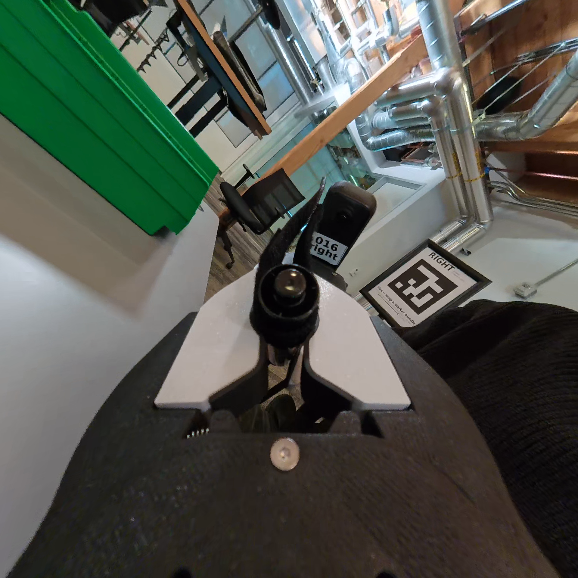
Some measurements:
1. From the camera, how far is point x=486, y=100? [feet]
7.9 feet
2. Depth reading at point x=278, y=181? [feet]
8.6 feet
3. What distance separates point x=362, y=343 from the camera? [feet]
0.3 feet
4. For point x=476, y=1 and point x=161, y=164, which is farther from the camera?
Point x=476, y=1
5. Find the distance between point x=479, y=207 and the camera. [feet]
8.5 feet
